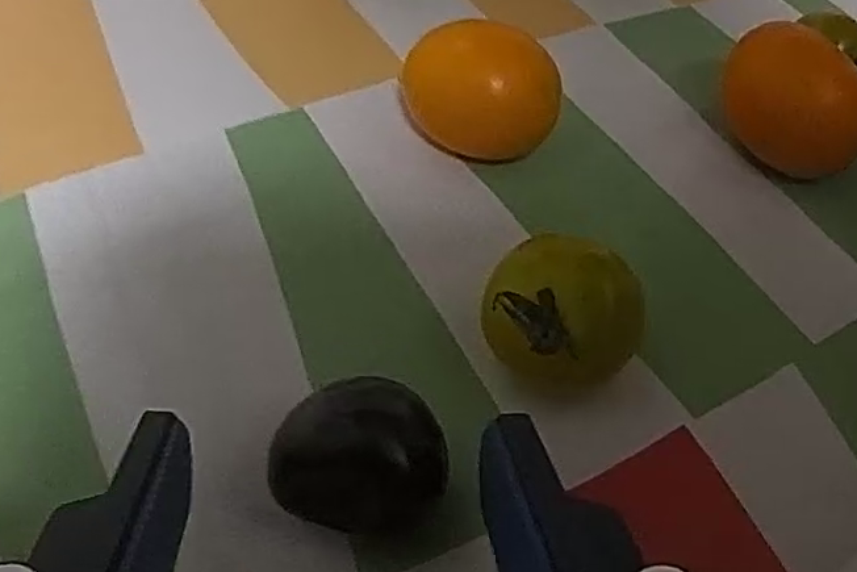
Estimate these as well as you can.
<question>In this picture, how far from the camera is the green tomato at pixel column 563, row 308?</question>
<answer>5.2 inches</answer>
<question>Planning a pinch grasp: is the dark plum at pixel column 360, row 472 narrower than the 2 inches finger gap?</question>
<answer>yes</answer>
<question>Camera distance of the dark plum at pixel column 360, row 472?</question>
<answer>4.6 inches</answer>
